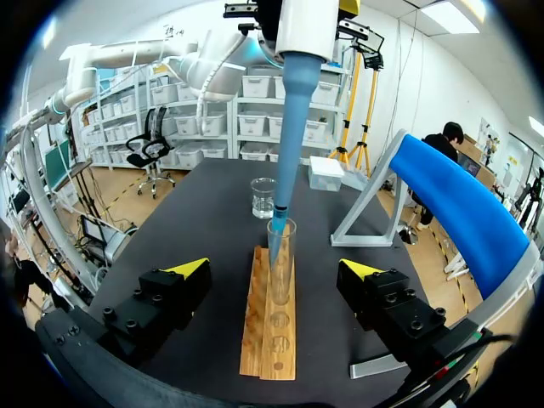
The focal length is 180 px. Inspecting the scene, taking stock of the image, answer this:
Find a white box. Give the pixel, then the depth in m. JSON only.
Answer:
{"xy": [325, 172], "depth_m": 0.539}

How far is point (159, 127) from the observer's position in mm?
1490

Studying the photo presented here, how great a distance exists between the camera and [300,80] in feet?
0.200

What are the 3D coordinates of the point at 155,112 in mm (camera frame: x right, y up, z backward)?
(-1352, 962, -1508)

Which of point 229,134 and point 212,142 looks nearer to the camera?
point 229,134

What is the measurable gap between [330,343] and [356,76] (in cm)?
182.5

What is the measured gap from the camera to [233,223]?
419mm

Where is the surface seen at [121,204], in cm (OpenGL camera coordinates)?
(-181.4, -7.2, -153.9)

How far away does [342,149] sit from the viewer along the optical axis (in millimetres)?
1670

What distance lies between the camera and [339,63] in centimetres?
163.5

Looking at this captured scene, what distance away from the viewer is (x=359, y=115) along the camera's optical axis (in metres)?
1.948

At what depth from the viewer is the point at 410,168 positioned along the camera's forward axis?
0.679 ft

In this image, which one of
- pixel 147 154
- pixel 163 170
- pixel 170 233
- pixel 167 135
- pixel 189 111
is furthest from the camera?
pixel 163 170

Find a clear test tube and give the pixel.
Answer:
[280,256]

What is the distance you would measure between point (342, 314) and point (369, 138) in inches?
96.03

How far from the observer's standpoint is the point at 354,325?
22.2cm

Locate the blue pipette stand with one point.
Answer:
(459, 205)

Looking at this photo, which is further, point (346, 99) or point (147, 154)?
point (346, 99)

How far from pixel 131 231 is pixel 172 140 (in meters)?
1.438

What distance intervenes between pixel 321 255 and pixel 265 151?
1831mm
